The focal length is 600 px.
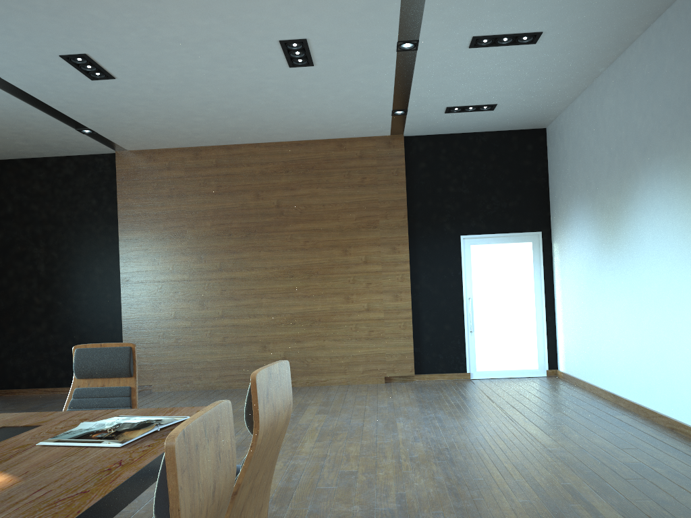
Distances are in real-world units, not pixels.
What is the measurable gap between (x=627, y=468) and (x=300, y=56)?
4.62 m

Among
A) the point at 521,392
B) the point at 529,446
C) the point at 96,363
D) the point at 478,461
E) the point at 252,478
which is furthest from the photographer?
the point at 521,392

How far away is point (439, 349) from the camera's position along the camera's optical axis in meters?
9.00

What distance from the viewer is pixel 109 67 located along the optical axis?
5.95 m

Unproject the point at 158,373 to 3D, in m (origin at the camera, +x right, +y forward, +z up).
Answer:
(-2.85, 9.12, -1.33)

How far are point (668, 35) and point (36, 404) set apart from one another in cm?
875

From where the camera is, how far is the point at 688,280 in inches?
199

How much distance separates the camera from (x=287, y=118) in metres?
7.89

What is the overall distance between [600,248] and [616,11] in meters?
2.73

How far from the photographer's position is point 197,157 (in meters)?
9.13

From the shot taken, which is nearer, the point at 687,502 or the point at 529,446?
the point at 687,502

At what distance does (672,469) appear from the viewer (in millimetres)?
4284

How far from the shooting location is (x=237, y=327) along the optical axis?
29.7 feet

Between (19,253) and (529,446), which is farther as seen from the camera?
(19,253)

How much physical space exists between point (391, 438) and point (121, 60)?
14.6 ft

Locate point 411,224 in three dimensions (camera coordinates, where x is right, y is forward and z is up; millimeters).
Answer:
(1006, 9043, 944)

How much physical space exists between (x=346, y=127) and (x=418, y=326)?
3.10 meters

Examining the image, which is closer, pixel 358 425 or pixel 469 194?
pixel 358 425

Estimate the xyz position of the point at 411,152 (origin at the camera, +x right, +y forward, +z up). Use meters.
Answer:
(1.00, 9.06, 2.04)

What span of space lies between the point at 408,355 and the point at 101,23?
5.89 metres

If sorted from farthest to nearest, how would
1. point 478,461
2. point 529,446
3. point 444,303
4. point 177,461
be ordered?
point 444,303 > point 529,446 > point 478,461 > point 177,461

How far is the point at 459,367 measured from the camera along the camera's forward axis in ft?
29.4

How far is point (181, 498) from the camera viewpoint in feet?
3.45
